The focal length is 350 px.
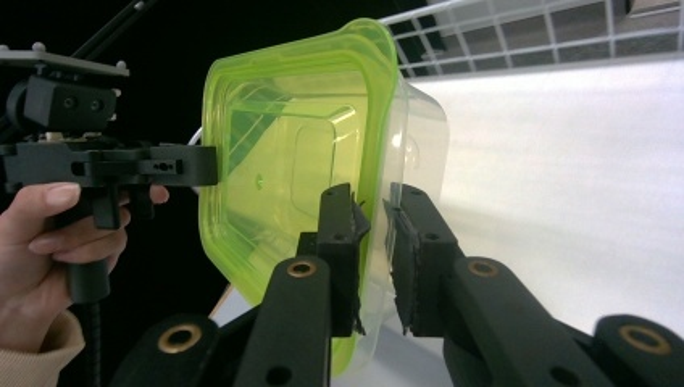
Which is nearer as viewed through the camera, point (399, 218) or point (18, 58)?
point (399, 218)

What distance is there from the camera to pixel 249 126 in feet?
0.715

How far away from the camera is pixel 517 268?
1.070 feet

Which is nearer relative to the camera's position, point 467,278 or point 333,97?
point 467,278

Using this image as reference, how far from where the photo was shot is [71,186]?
21.0 cm

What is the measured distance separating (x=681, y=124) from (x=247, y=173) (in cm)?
37.1

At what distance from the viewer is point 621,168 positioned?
31.7cm

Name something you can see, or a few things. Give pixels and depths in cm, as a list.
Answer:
- container (297, 162): 19.4 cm

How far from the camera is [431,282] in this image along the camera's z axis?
7.5 centimetres

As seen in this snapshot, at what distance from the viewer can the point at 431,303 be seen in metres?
0.076

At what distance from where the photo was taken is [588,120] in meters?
0.360

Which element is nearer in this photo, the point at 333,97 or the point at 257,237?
the point at 333,97

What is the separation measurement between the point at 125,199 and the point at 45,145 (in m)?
0.060

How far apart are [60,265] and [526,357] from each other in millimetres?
319

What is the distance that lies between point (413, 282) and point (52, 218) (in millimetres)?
259

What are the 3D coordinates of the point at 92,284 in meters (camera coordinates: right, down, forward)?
(-0.186, 0.069, 0.260)

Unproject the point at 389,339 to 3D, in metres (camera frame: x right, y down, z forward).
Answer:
(0.051, 0.155, 0.370)

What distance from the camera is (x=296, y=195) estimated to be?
0.655 feet
